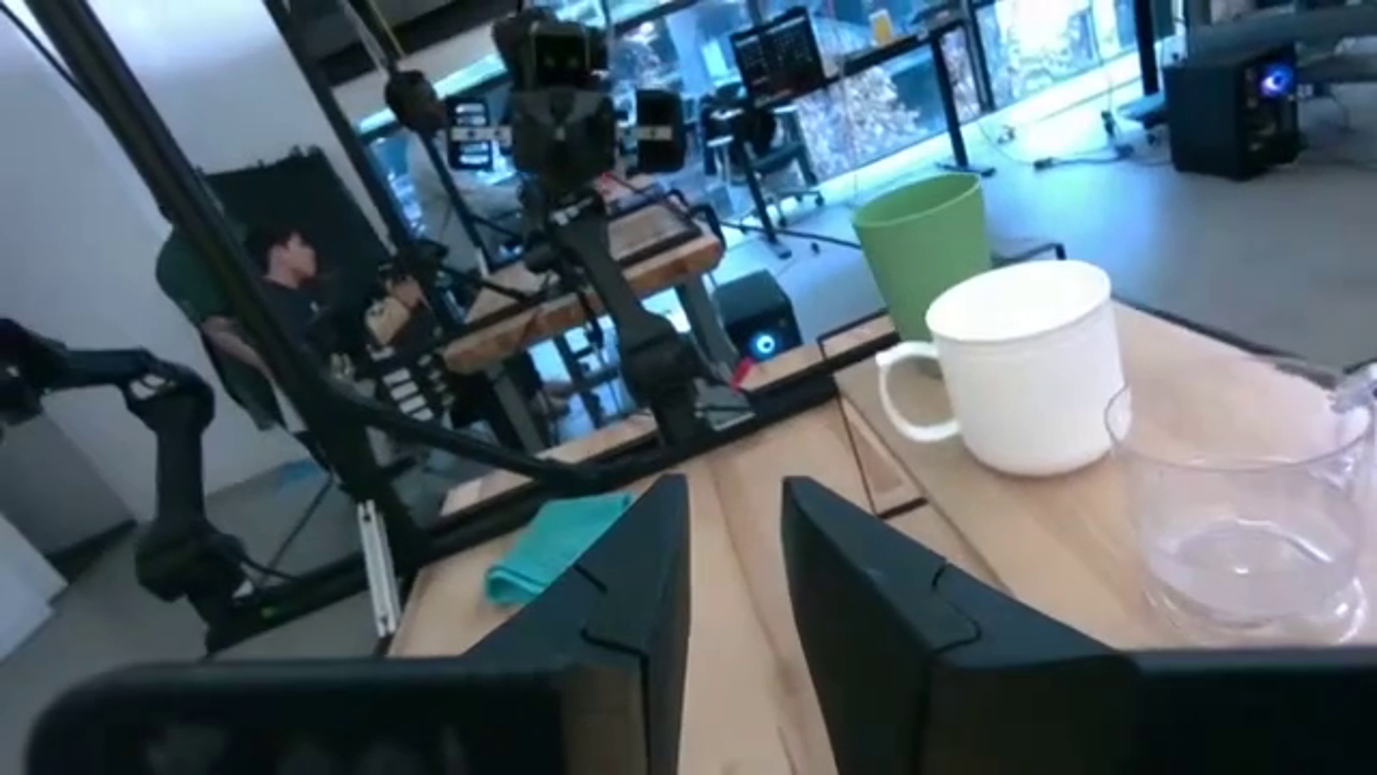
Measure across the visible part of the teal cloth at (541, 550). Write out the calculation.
True size ≈ 15.9 cm
Opposite edges: (491, 601), (598, 495)
Apparent size = √((598 - 491)² + (601 - 495)²) = 151 px
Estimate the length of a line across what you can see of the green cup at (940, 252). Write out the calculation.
True size ≈ 7.3 cm
Opposite edges: (876, 278), (986, 234)
Apparent size = √((986 - 876)² + (278 - 234)²) = 118 px
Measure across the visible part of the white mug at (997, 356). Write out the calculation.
True size ≈ 10.7 cm
Opposite edges: (986, 275), (1014, 471)
Apparent size = √((1014 - 986)² + (471 - 275)²) = 198 px
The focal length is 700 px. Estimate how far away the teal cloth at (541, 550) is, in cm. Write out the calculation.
Distance = focal length · true size / apparent size = 700 · 15.9 / 151 = 73.7 cm
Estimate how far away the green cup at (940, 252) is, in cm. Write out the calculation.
Distance = focal length · true size / apparent size = 700 · 7.3 / 118 = 43.3 cm
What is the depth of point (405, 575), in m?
0.831
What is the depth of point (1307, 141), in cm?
309.4
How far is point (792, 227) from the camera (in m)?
4.824
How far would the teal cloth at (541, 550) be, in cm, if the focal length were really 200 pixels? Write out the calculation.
Distance = focal length · true size / apparent size = 200 · 15.9 / 151 = 21.1 cm
